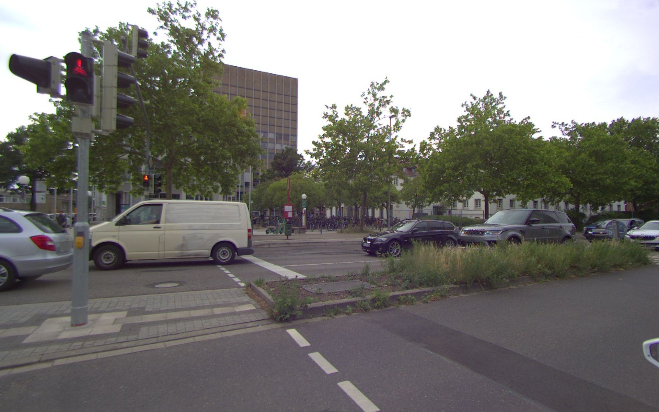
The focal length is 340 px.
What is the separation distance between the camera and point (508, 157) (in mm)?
27786

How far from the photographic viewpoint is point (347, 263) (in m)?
10.3

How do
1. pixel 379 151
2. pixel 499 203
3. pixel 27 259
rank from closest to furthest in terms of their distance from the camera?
1. pixel 27 259
2. pixel 379 151
3. pixel 499 203

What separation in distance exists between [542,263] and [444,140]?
23690 millimetres

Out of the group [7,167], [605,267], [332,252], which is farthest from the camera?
[7,167]

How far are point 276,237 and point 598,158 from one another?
36089 mm

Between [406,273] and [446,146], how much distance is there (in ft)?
83.3

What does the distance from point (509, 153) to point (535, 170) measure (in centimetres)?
243

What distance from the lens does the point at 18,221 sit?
630 centimetres

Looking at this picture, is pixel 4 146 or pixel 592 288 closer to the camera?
pixel 592 288

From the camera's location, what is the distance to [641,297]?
254 inches

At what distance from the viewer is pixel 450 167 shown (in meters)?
31.4

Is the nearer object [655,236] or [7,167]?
[655,236]

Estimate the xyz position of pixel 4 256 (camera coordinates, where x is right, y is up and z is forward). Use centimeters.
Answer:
(-590, -83, 610)

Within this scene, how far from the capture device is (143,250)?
9428 millimetres

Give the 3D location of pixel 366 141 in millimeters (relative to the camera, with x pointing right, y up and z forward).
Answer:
(2535, 4721, 24939)

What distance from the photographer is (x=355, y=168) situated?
91.5ft

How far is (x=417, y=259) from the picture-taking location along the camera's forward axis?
7.51 metres

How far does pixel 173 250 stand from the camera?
9.71 meters

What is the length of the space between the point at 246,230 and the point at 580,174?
36144 mm

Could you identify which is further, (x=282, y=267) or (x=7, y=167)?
(x=7, y=167)

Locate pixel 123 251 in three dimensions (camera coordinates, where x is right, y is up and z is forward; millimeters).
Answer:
(-5709, -1124, 9240)

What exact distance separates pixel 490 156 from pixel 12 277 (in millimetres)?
31995
